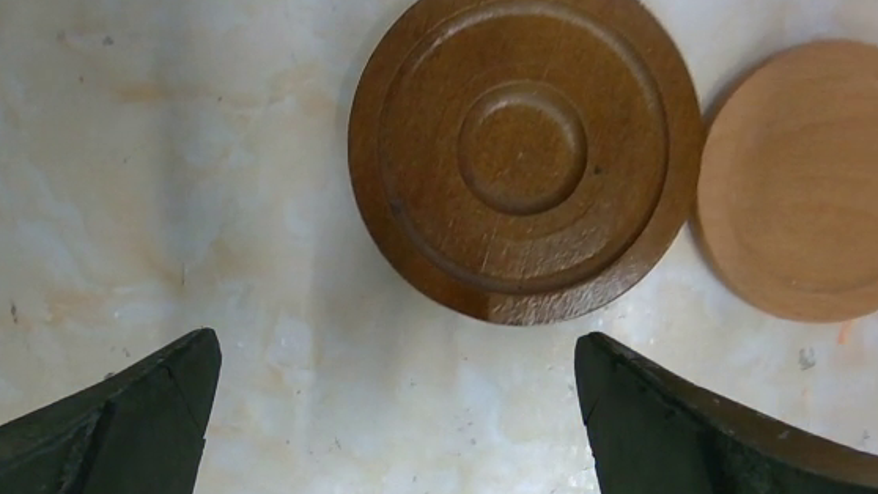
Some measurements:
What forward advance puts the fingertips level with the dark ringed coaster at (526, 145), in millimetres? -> 73 millimetres.
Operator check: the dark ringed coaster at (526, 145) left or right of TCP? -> Right.
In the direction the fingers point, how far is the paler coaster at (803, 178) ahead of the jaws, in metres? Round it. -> 0.07 metres.
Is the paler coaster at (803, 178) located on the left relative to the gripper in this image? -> No.
